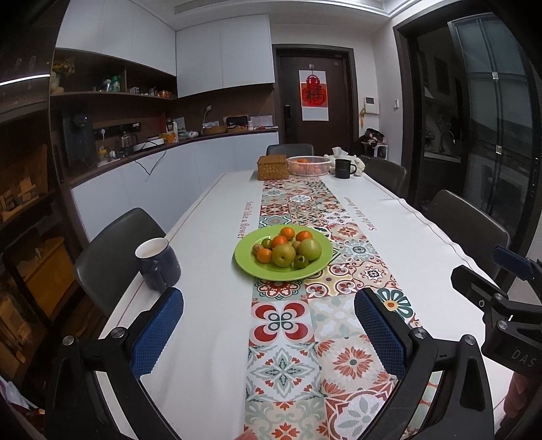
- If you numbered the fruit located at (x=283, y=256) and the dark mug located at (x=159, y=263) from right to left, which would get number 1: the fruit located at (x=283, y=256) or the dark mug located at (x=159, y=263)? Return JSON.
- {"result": "the fruit"}
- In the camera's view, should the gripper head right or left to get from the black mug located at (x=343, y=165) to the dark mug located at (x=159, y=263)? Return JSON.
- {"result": "left"}
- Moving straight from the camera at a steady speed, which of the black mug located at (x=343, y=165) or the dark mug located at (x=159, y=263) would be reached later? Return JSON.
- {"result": "the black mug"}
